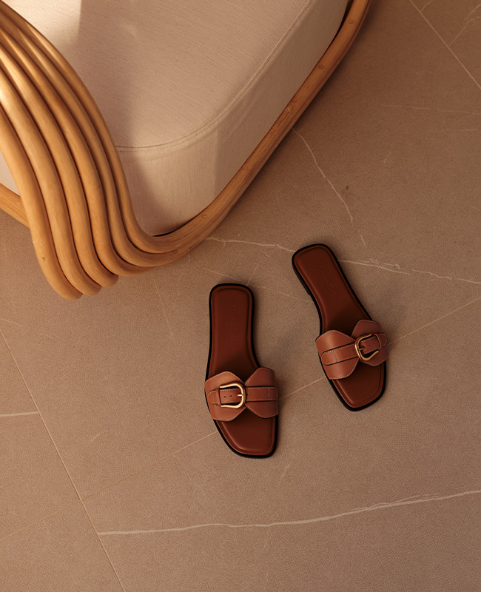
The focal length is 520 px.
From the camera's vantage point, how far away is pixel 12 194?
34.2 inches

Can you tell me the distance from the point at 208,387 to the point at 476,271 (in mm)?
654

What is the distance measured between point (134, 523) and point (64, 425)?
9.7 inches

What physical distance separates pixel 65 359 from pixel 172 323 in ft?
0.78

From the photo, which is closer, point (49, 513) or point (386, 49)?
point (49, 513)

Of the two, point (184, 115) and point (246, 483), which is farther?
point (246, 483)

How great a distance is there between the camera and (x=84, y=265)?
775 mm

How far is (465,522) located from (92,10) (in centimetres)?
118

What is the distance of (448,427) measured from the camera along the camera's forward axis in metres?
1.10

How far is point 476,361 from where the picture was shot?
113 centimetres

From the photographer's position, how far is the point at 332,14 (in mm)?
1001

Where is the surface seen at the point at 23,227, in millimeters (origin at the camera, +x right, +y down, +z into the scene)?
(-480, -151, 1141)

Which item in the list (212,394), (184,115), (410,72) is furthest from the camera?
(410,72)

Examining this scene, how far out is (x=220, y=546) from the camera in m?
1.05

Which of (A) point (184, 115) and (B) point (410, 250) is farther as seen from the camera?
(B) point (410, 250)

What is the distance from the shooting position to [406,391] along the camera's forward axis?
111 centimetres

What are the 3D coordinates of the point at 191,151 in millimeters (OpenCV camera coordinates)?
(-76, -224, 799)

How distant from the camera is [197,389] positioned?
1.10 metres

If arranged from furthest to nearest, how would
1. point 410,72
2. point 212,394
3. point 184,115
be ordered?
point 410,72 → point 212,394 → point 184,115

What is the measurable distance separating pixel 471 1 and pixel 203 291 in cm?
99

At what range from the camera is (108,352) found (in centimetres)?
110

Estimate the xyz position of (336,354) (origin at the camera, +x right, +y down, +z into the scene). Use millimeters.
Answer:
(196, 119, 1056)

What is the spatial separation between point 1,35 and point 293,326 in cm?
75
